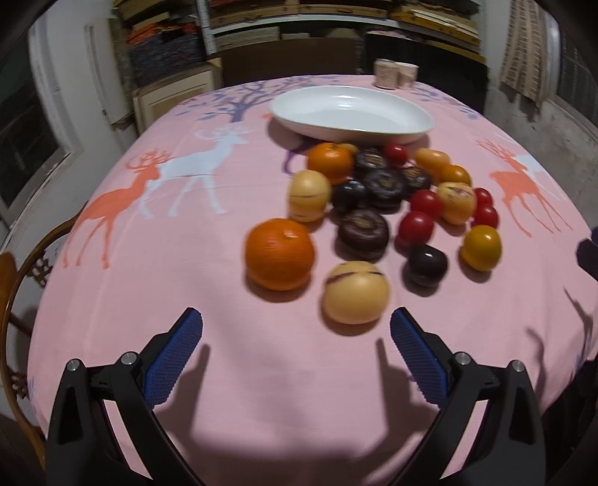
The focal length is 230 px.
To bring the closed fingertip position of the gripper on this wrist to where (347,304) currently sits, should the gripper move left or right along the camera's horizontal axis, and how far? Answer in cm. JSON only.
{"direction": "right", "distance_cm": 2.9}

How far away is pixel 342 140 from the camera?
0.243 meters

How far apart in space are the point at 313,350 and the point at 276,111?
0.318 m

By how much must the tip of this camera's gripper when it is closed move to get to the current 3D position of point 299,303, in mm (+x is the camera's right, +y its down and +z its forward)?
(3, 2, 16)

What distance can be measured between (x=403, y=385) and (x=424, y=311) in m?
0.053

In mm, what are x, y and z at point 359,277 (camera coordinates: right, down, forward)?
(35, 17, 122)

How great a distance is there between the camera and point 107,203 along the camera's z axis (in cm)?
23.5

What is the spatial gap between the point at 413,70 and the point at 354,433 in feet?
2.489

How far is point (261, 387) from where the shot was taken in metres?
0.112

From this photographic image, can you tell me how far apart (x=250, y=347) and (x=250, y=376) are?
0.018 metres

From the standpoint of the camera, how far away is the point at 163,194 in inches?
9.23

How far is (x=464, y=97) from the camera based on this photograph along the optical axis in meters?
1.026

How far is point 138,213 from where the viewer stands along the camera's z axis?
21.5 centimetres

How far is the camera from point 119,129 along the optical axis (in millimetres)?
1045

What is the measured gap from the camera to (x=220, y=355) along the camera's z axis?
124 mm

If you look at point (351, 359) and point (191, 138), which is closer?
point (351, 359)

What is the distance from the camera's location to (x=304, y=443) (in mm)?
88

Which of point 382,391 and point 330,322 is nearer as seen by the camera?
point 382,391

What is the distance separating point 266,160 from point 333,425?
0.268 metres

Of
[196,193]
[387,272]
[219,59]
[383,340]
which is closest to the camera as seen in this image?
[383,340]

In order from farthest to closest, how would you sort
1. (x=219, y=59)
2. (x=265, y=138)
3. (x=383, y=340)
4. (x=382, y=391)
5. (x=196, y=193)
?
(x=219, y=59) → (x=265, y=138) → (x=196, y=193) → (x=383, y=340) → (x=382, y=391)

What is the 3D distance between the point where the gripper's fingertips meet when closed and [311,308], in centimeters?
1.7

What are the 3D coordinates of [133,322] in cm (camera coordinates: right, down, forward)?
(-12.4, 5.8, 13.7)

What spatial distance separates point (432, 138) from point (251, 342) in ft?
1.244

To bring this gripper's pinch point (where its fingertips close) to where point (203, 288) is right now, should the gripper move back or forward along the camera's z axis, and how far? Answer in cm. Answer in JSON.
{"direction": "forward", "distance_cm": 2.5}

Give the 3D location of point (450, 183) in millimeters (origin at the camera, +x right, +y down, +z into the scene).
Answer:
(140, -57, 168)
